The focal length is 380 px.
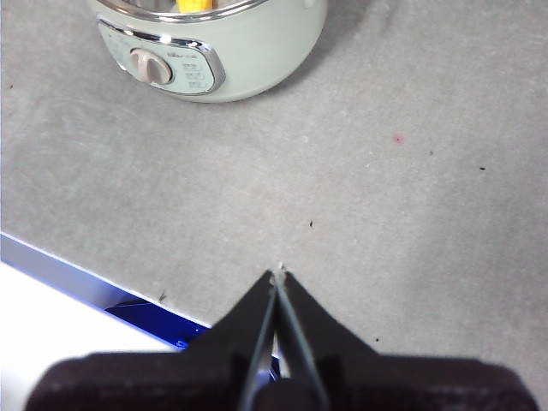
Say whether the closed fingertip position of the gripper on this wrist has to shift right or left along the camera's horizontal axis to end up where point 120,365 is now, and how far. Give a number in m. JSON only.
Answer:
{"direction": "left", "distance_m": 0.024}

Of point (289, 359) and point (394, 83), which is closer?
point (289, 359)

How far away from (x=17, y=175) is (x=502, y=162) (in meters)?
0.516

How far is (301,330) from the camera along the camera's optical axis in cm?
8.8

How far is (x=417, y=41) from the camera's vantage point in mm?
450

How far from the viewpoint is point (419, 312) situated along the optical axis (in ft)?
1.189

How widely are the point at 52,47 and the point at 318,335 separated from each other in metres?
0.527

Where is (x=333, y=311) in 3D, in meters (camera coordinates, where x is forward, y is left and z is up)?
(0.367, -0.050, -0.102)

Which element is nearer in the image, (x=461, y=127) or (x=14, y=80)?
(x=461, y=127)

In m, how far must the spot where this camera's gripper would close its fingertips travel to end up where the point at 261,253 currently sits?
0.265

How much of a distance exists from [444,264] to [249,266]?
189 mm

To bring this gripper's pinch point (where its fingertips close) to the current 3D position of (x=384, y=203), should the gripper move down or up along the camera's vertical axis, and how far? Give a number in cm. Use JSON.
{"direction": "up", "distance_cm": 3.1}

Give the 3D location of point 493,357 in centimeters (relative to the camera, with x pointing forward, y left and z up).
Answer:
(34.8, -19.1, -13.8)

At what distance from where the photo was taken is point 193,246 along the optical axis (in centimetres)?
39.1

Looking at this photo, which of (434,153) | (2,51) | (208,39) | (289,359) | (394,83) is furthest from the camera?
(2,51)

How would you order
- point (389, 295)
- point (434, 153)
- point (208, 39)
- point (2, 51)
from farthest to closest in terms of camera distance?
point (2, 51), point (434, 153), point (389, 295), point (208, 39)

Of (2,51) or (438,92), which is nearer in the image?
(438,92)

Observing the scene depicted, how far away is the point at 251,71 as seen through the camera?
0.379m

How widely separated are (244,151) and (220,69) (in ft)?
0.305

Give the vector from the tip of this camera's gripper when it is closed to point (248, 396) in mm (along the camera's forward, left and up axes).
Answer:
(-48, 7, -7)

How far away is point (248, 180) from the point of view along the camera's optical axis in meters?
0.411

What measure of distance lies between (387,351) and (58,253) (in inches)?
13.23

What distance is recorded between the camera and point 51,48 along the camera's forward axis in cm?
47.0

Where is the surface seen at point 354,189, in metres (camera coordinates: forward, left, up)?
(0.401, -0.076, 0.015)

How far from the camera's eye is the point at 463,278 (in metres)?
0.369

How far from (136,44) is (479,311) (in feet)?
1.289

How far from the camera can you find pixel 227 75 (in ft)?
1.219
